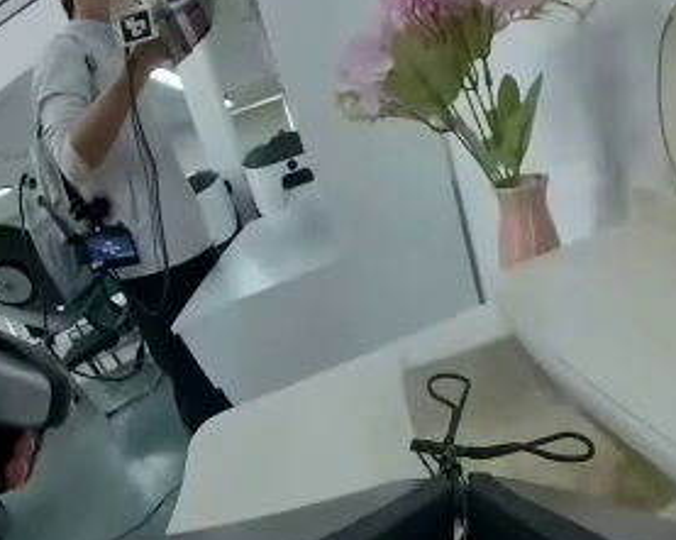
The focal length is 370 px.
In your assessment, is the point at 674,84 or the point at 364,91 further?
the point at 364,91

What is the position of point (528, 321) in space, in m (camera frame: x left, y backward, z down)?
(-0.092, -0.163, 0.025)

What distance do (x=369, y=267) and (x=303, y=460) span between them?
0.483 m

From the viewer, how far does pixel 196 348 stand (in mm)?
750

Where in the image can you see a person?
[111, 125]

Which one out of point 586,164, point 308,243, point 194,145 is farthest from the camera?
point 194,145

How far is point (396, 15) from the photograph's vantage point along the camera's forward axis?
197 mm

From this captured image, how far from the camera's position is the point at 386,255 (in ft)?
2.343

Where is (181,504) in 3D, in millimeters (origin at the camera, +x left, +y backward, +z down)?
(138, -276, 184)

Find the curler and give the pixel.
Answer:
[481,453]

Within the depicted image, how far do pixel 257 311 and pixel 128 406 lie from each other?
7.441ft

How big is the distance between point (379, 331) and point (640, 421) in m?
0.677

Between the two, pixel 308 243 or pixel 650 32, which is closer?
pixel 650 32

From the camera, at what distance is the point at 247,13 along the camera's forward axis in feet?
8.248

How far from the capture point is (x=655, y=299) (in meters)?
0.135

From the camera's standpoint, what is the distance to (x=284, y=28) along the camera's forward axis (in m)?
0.587

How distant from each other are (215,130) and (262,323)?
2191mm

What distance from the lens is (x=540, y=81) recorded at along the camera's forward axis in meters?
0.189

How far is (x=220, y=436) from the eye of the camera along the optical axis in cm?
34.2

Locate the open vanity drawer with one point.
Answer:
[621, 470]
